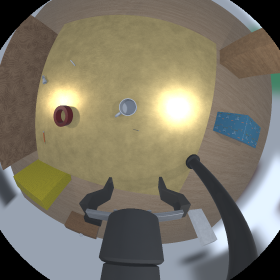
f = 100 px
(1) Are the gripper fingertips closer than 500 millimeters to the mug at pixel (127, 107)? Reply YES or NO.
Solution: YES
